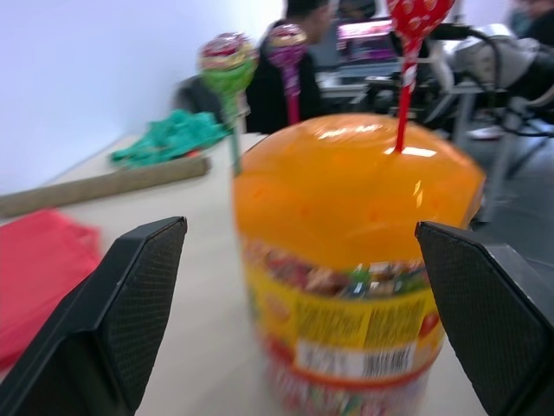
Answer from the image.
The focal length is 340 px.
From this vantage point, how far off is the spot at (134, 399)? 0.067 meters.
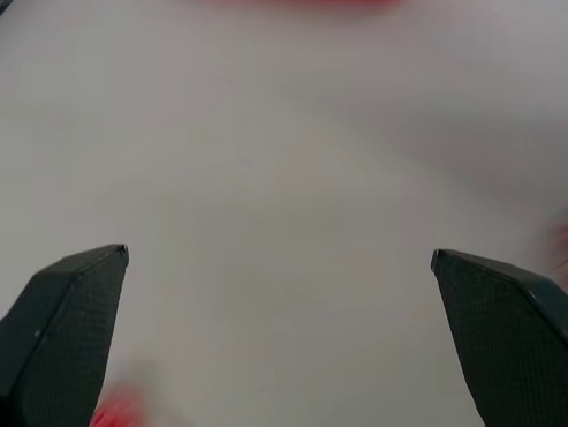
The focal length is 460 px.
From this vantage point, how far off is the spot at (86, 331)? 0.074 meters.
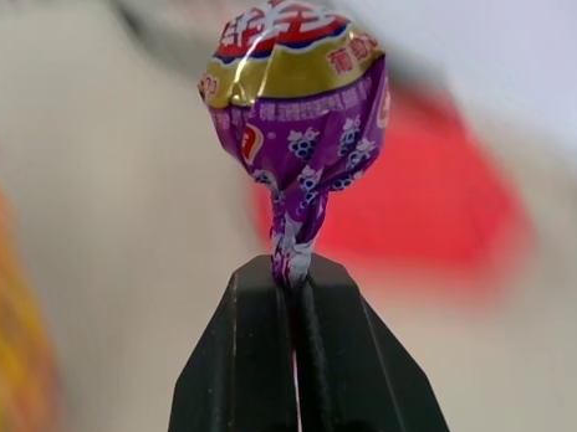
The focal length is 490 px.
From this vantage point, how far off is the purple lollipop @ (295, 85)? 0.075 meters.
